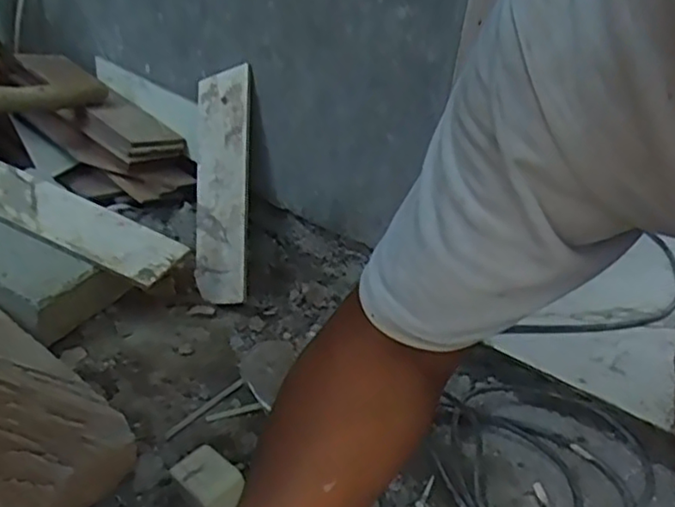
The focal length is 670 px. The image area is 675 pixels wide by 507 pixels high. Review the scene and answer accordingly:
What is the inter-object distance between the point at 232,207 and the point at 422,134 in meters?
0.278

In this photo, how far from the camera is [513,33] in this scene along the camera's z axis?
0.269m

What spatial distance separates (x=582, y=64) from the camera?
25.2 cm

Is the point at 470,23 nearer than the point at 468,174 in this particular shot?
No

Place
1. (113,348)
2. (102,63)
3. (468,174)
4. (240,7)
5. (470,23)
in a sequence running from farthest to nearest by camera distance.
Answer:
(102,63)
(240,7)
(113,348)
(470,23)
(468,174)

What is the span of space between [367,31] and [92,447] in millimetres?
508

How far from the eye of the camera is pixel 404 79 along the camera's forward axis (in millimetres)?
727

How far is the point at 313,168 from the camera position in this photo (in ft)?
2.716

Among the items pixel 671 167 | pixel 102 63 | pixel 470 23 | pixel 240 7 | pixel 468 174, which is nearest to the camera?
pixel 671 167

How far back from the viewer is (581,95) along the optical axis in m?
0.255

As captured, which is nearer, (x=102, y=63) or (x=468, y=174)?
(x=468, y=174)

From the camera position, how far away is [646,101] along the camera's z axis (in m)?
0.245

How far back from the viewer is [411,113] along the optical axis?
0.719 m

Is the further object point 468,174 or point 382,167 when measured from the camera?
point 382,167

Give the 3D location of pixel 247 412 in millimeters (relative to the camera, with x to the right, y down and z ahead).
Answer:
(-95, 169, 708)

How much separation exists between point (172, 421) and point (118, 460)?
116 mm

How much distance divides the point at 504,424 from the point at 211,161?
49.6 cm

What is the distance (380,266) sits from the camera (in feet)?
1.290

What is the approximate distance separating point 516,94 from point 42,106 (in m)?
0.881

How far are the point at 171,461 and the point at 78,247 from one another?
0.918 feet

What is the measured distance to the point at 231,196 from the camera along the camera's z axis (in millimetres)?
862

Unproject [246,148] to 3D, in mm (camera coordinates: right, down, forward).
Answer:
(-115, -134, 846)

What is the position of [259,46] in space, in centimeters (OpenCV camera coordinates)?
(-9.6, -25.5, 82.3)
